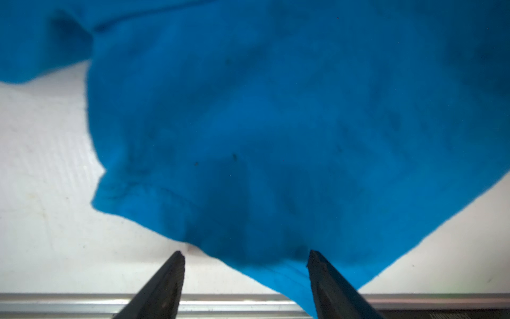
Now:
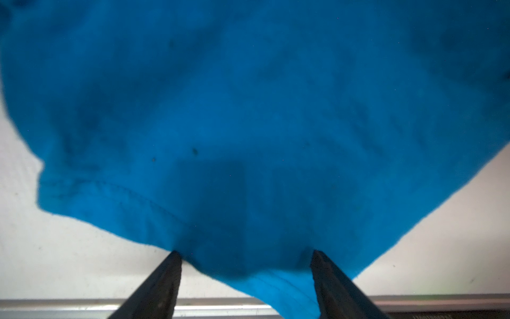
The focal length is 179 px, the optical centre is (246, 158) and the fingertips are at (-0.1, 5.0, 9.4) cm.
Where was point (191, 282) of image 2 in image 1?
[219, 278]
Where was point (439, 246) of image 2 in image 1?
[460, 248]
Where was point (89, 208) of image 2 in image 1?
[133, 208]
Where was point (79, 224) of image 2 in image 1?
[125, 222]
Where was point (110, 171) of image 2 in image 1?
[154, 175]
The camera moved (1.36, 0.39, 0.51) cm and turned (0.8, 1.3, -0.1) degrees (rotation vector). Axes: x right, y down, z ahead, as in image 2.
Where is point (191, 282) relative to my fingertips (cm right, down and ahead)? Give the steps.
Match in image 1: (219, 278)
Lens distortion: small
With the camera's turn undone = (219, 278) rotated by (-0.8, -1.3, 0.1) degrees = (214, 282)
Parallax in x = 214 - 191 = 23 px
Pixels from centre = 214 - 246 = -32 px
Depth = (focal length * move right - pixels from centre * move ahead) / parallax = (179 * 1.36 - (-32) * 0.51) / 23 = (243.44 - (-16.32)) / 23 = 259.76 / 23 = 11.3 cm
Right of the camera ≈ -3.4 cm
Down from the camera ≈ 7.4 cm
From the fingertips = (right, down, depth) - fingertips = (-3.4, 7.4, 11.3) - (-0.1, 5.0, 9.4) = (-3.3, 2.4, 1.9) cm
If I closed now, would that point be between the fingertips? no
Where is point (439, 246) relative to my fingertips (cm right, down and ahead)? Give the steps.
Match in image 1: (460, 248)
Lens distortion: small
With the camera's turn undone = (460, 248) rotated by (-0.8, -1.3, 0.1) degrees = (452, 249)
Parallax in x = 452 - 439 = 13 px
Pixels from centre = 452 - 246 = 206 px
Depth = (focal length * move right - pixels from centre * move ahead) / parallax = (179 * 1.36 - 206 * 0.51) / 13 = (243.44 - 105.06) / 13 = 138.38 / 13 = 10.6 cm
Right of the camera ≈ 11.5 cm
Down from the camera ≈ 4.9 cm
From the fingertips = (right, down, depth) - fingertips = (11.5, 4.9, 10.6) - (-0.1, 5.0, 9.4) = (11.6, -0.1, 1.2) cm
If I closed now, would that point be between the fingertips? no
